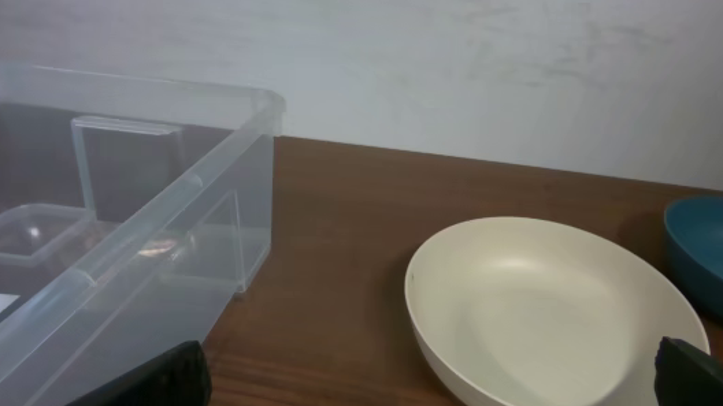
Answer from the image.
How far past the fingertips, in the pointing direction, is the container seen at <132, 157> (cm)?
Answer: About 28.9 cm.
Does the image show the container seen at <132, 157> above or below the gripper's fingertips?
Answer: Above.
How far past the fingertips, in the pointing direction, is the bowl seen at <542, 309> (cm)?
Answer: About 22.3 cm.
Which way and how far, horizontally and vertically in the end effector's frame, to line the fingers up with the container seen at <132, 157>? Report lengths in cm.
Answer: Left: 25.2 cm / down: 5.1 cm.
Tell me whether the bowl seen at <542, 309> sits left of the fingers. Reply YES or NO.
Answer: NO.
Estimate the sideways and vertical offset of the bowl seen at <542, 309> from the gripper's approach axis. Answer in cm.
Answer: Right: 9.7 cm / down: 15.8 cm.
